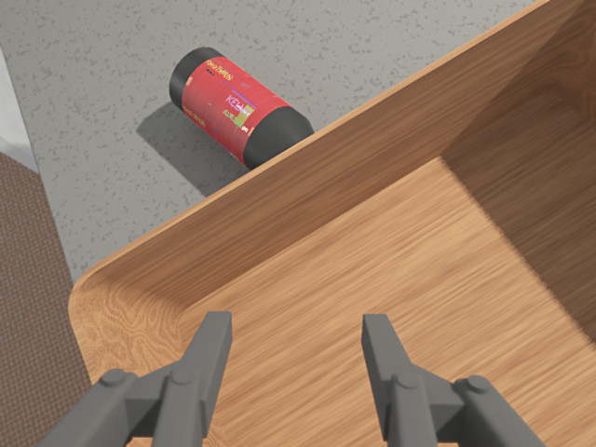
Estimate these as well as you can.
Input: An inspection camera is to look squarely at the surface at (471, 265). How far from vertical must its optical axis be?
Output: Roughly 0°.
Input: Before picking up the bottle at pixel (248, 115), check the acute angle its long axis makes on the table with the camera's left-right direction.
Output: Roughly 44°.
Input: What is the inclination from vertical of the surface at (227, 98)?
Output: Roughly 82°.
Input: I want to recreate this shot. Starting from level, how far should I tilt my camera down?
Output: Roughly 69°.
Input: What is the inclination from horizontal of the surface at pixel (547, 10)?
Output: Roughly 90°.
